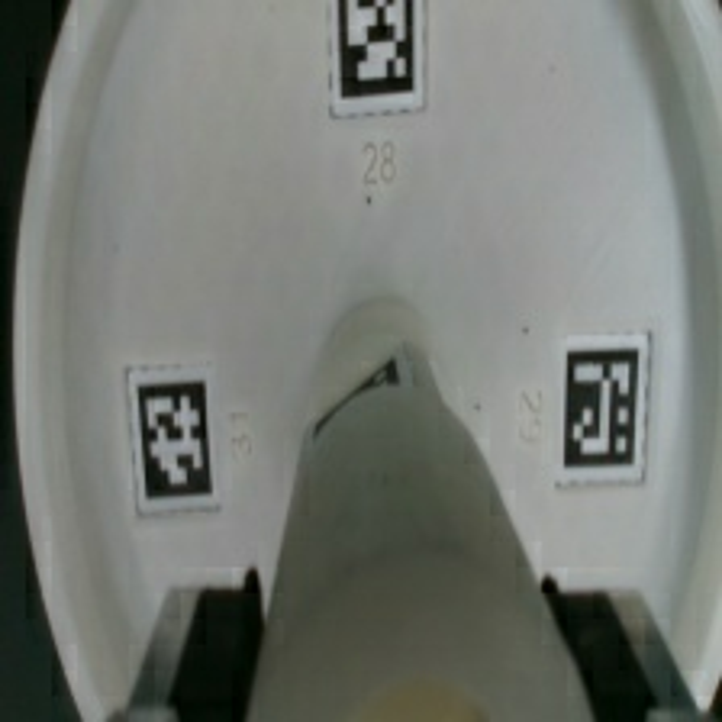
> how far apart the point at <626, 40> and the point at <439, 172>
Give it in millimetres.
53 mm.
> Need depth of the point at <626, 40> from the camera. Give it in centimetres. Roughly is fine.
14 cm.
